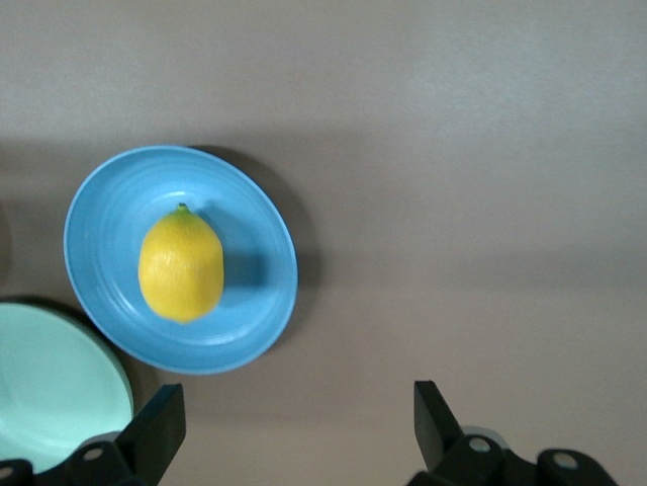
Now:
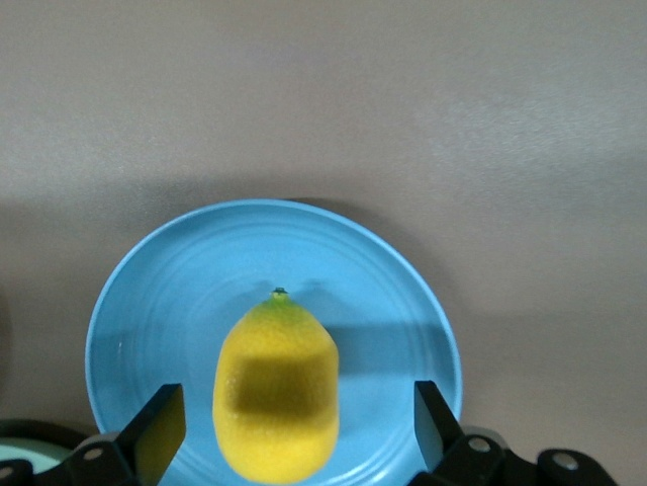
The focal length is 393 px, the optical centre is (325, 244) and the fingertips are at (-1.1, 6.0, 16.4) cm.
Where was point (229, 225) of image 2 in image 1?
[153, 162]
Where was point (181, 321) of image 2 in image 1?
[127, 227]
